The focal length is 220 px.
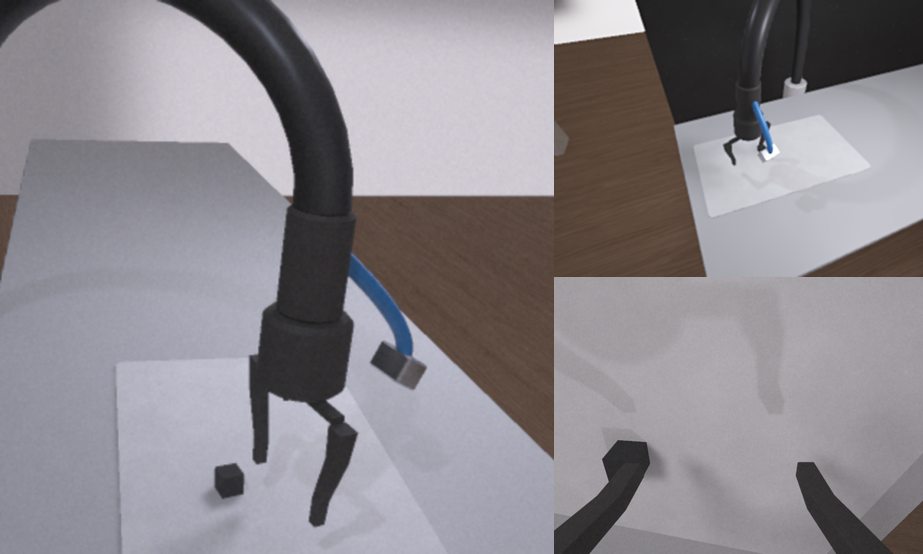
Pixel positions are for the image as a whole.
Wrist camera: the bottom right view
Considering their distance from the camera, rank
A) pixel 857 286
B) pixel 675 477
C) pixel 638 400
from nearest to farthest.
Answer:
pixel 857 286 < pixel 638 400 < pixel 675 477

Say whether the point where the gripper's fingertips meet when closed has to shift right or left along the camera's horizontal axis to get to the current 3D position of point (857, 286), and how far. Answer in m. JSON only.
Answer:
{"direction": "right", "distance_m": 0.068}

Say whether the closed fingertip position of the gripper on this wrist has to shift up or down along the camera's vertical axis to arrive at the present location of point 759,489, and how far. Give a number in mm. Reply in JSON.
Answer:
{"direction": "down", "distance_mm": 30}

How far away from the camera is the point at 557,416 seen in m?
0.143

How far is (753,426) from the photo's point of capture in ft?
0.475

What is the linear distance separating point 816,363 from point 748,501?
0.121 metres

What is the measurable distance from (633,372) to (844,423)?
0.136m

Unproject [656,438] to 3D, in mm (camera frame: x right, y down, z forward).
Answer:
(-57, 16, 151)

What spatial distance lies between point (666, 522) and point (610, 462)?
9.2 centimetres

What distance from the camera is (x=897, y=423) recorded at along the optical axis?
0.467 ft

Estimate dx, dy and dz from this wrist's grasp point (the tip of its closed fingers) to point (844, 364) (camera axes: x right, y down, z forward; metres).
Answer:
(0.071, -0.058, 0.007)

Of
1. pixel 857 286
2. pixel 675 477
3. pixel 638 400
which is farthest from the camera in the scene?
pixel 675 477

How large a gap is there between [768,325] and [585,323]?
9.6 centimetres

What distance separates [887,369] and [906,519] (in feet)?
6.224

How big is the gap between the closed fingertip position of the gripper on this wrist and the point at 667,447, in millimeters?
55

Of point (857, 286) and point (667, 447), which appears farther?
point (667, 447)

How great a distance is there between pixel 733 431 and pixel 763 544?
0.438ft

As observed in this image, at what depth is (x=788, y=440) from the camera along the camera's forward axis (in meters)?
0.150

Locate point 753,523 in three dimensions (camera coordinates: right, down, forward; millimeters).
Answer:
(13, 97, 196)

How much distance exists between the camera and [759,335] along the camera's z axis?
11.6cm

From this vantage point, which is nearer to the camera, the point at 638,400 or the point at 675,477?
the point at 638,400

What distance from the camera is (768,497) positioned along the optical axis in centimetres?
17.8

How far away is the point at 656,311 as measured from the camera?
11.1cm

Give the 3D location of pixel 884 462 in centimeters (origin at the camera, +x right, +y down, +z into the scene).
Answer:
(10.6, 3.4, 15.9)

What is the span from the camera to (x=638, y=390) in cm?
13.3

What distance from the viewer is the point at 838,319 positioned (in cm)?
11.2
